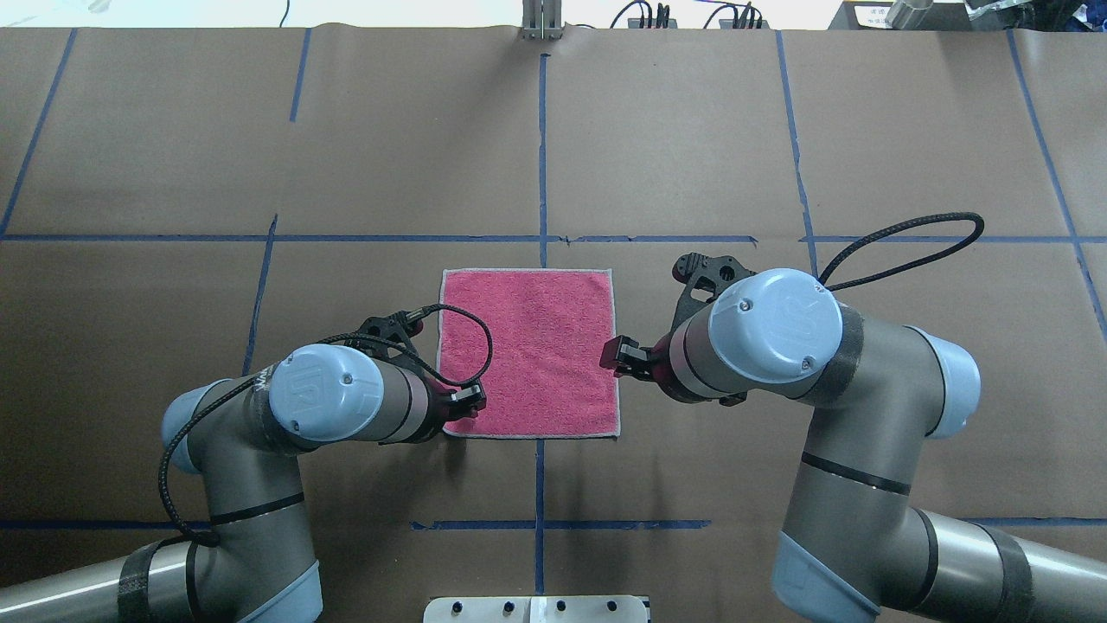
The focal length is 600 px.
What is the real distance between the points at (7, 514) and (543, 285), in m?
0.733
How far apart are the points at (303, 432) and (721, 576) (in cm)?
53.3
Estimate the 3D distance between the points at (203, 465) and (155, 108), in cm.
74.2
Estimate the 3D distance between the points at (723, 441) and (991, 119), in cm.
70.6
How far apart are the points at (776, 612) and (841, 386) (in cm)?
43.7
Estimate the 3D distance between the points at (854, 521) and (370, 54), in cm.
98.6
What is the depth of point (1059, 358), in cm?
84.2
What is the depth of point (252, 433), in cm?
50.0
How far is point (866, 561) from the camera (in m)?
0.411
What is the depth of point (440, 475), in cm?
77.7
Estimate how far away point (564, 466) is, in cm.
78.6
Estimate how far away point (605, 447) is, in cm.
79.3
